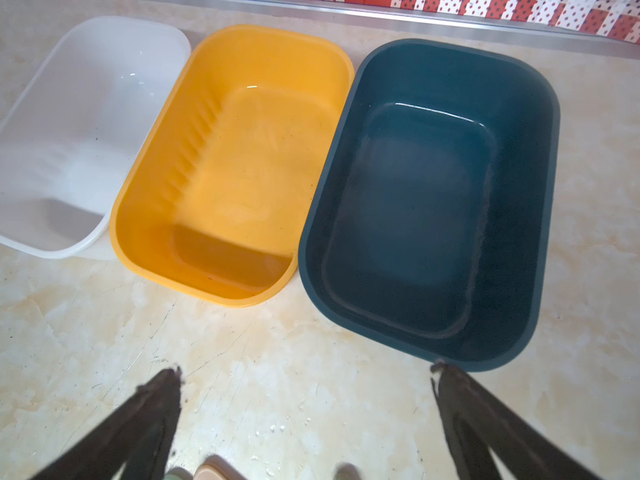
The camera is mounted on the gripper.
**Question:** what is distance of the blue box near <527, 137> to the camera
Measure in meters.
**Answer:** 0.253 m

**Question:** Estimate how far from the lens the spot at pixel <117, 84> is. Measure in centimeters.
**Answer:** 32.9 cm

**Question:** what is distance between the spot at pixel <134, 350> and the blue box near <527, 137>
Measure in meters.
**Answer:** 0.409 m

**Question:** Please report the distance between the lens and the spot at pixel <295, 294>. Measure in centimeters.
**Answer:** 26.1 cm

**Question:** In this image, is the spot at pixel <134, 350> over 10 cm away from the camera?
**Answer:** yes

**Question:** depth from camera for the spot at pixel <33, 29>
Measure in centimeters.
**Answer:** 38.4 cm

